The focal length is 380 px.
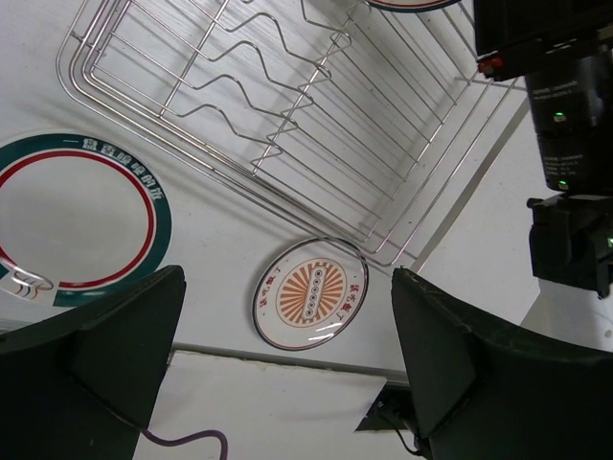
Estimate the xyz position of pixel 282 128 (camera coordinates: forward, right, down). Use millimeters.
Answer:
(428, -19, -119)

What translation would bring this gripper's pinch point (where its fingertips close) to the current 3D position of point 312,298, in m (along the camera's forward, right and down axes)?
(0.397, 0.025, 0.077)

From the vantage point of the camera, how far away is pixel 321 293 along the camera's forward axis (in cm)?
54.8

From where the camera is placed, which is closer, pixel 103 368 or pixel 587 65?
pixel 103 368

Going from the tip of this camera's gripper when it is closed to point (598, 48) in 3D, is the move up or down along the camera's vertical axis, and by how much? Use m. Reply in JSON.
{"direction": "up", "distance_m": 0.140}

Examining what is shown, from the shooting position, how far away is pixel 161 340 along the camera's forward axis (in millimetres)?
127

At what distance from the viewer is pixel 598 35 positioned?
0.245m

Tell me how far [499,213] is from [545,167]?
0.377 metres

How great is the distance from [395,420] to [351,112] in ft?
1.975

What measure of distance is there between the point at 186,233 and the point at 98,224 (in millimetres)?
90

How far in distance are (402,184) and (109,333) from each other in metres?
0.497

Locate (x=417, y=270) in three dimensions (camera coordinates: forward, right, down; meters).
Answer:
(0.624, 0.196, 0.062)

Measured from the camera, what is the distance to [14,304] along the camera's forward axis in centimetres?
37.4

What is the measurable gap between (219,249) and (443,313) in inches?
14.99

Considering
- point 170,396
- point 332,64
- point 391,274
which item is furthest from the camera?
point 391,274

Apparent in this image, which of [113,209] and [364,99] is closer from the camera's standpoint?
[113,209]

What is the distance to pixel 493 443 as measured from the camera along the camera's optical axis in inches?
2.90

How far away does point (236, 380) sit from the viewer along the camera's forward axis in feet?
1.758

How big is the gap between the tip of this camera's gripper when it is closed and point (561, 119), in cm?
27.1

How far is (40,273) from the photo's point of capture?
1.211 feet

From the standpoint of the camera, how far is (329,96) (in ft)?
1.438

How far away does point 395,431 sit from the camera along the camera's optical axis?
788 millimetres

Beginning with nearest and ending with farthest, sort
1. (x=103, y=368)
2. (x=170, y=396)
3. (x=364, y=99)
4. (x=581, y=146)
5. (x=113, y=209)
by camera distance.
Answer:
(x=103, y=368) → (x=581, y=146) → (x=113, y=209) → (x=364, y=99) → (x=170, y=396)

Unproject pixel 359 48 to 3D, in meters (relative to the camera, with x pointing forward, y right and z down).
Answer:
(0.433, 0.070, -0.214)

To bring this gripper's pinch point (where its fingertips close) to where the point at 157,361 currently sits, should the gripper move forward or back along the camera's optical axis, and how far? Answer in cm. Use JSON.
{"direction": "back", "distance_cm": 2.5}

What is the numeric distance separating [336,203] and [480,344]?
43.0cm

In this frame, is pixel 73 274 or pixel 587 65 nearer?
pixel 587 65
